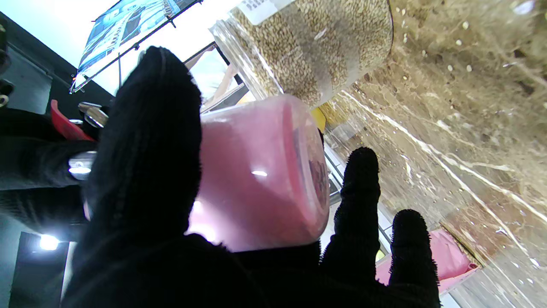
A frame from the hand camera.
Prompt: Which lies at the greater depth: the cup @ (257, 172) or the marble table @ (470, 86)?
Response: the marble table

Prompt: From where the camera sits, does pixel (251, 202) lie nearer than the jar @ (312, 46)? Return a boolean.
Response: true

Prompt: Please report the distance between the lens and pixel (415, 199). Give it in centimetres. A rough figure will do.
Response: 28 cm

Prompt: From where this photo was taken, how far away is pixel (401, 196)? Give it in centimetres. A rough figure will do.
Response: 32 cm

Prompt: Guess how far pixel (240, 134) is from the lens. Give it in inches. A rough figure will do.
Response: 3 in

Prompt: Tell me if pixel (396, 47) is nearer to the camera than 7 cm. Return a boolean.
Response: false

